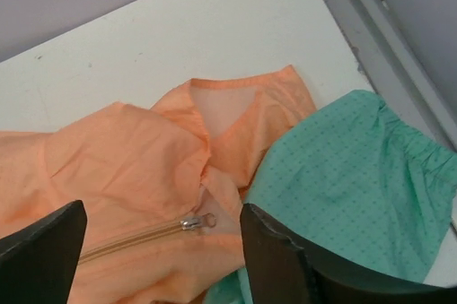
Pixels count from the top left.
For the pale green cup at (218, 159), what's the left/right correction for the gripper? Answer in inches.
not visible
